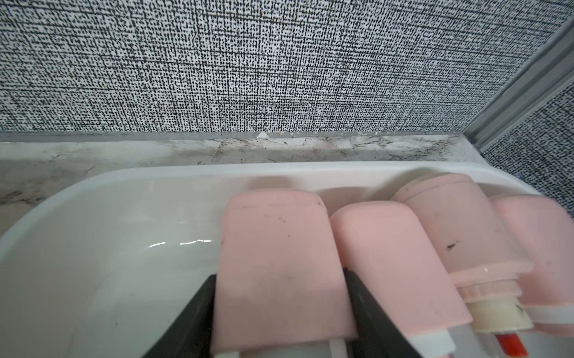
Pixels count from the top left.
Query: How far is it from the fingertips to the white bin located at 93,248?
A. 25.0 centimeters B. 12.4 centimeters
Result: B.
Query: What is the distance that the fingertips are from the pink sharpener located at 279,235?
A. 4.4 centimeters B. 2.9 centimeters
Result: B.
